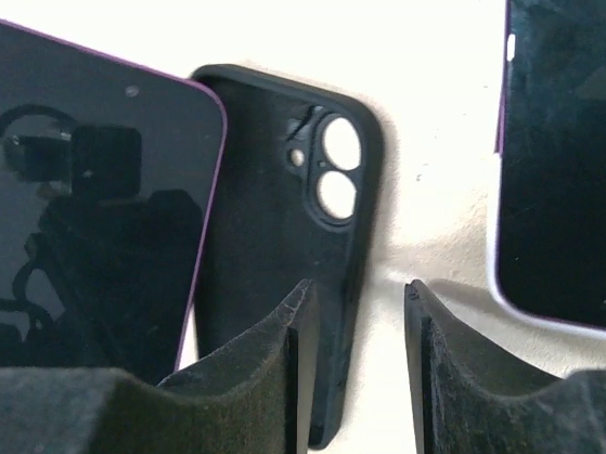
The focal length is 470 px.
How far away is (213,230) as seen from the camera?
0.200 meters

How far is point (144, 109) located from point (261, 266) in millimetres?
72

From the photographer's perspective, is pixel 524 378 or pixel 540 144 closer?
pixel 524 378

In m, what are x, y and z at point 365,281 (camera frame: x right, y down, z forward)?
(0.023, 0.019, 0.165)

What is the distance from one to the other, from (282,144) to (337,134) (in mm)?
22

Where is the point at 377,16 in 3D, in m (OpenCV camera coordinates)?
(0.021, -0.058, 0.129)

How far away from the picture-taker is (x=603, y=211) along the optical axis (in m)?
0.100

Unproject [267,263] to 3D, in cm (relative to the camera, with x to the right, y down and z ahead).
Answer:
(-1.3, 1.5, 18.8)

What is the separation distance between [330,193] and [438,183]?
0.129 feet

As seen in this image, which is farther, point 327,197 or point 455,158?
point 327,197

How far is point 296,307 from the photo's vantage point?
11.7 cm

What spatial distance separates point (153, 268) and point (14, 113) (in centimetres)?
5.9

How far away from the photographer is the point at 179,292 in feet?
0.560

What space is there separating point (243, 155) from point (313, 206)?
33 mm

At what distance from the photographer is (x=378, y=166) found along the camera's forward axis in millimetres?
145

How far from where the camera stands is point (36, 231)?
14.3cm

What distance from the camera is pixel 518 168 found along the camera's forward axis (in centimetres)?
10.8

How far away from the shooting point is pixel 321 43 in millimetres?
143

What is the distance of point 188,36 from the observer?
0.173m

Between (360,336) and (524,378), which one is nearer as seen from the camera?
(524,378)

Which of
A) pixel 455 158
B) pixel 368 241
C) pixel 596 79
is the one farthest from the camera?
pixel 368 241

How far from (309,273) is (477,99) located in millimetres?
87

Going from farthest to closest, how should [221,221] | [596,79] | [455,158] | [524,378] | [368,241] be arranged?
[221,221], [368,241], [455,158], [596,79], [524,378]
